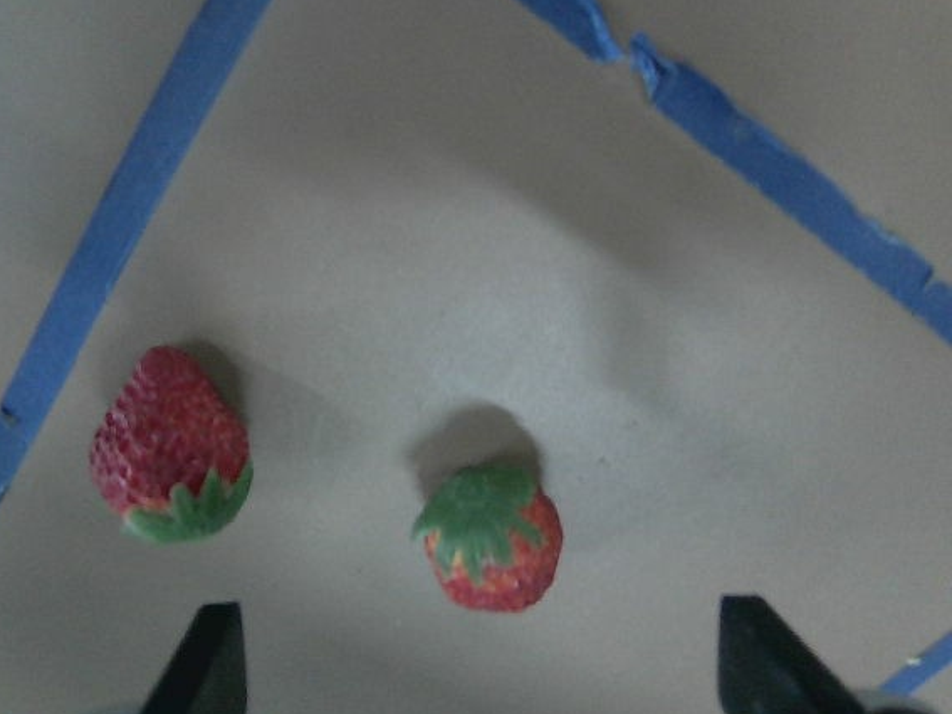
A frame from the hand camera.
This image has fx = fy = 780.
How broad is the strawberry @ column 170, row 464? Report lengths in centimetres. Leave out the unit.
Answer:
2.9
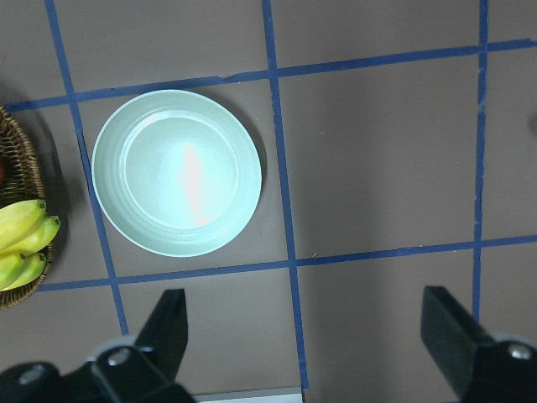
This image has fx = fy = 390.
How broad is the plate @ column 176, row 167? Report lengths in centimetres. Leave out the unit.
Answer:
19.7
